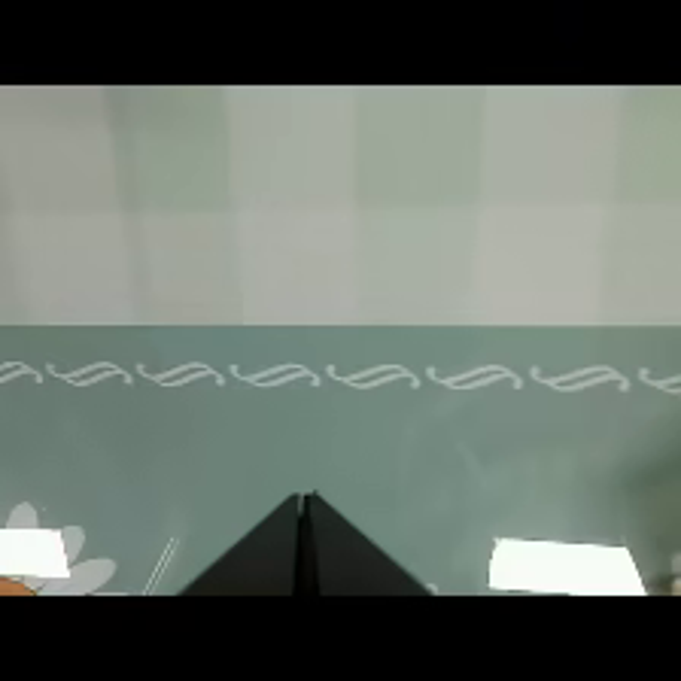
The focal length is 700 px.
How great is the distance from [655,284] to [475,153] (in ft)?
0.256

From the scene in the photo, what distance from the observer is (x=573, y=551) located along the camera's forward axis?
0.284 m

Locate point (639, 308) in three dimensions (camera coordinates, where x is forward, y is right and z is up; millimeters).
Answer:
(246, 121, 25)

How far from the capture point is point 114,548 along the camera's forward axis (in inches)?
12.22

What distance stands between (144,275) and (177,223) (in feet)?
0.080

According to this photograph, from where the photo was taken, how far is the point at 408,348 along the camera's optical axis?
26.1 cm

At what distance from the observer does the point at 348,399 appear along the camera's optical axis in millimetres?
272

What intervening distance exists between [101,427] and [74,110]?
0.400ft

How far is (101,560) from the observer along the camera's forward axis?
0.312m

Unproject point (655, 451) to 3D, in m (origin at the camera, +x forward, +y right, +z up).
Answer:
(0.266, 0.137, -0.028)

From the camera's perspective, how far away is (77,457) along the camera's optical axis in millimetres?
296

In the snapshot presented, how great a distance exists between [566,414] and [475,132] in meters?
0.110

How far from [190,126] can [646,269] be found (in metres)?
0.164

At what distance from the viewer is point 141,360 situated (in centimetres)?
27.6

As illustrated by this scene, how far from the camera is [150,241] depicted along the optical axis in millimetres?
257

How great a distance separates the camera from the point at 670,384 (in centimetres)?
25.6

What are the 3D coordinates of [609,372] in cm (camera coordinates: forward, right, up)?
(25.7, 11.5, 0.2)

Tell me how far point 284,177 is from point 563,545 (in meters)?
0.183
